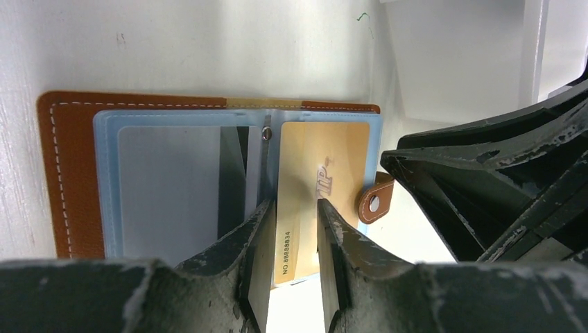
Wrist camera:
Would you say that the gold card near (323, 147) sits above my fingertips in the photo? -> Yes
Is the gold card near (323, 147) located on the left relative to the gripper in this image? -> No
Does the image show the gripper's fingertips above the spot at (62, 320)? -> Yes
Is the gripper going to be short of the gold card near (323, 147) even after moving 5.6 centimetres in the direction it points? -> No
